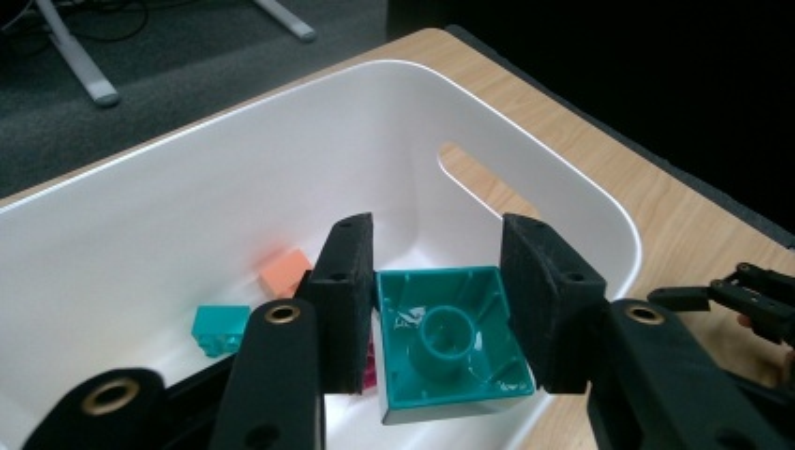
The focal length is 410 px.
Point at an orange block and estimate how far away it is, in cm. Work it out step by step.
Location: (285, 272)
Opposite edges: (265, 291), (302, 254)
Size in pixels = √((302 - 265)² + (291 - 254)²) = 52 px
Actual size ≈ 3.4 cm
Distance = focal length × actual size / size in pixels = 410 × 3.4 / 52 = 26.8 cm
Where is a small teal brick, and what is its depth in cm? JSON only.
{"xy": [224, 329], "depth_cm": 24.5}
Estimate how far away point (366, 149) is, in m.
0.277
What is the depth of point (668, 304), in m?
0.316
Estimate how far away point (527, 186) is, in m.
0.228
